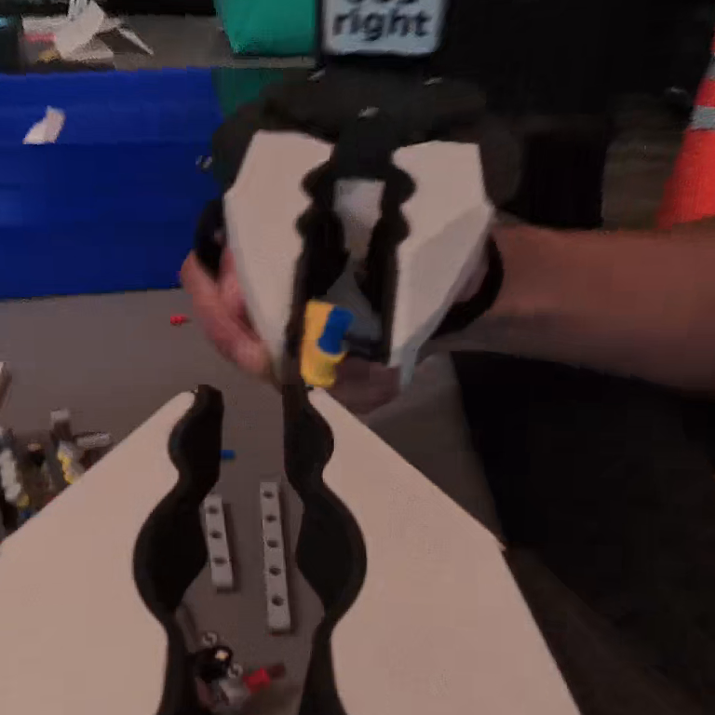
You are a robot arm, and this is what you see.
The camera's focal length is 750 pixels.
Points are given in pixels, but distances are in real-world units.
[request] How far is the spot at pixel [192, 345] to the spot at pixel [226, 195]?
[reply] ~26.6 centimetres
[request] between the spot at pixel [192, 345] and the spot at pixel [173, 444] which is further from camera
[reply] the spot at pixel [192, 345]
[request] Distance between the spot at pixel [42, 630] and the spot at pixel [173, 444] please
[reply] ~4.1 centimetres
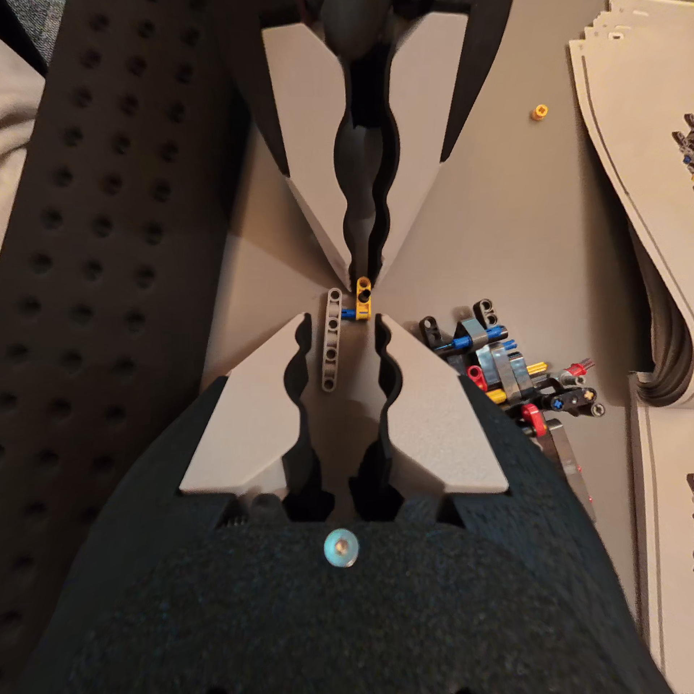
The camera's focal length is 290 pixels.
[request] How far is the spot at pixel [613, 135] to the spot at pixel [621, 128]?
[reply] ~0.8 centimetres
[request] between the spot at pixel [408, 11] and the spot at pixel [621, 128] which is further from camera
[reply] the spot at pixel [621, 128]
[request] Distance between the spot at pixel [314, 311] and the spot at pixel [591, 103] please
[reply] ~22.1 centimetres
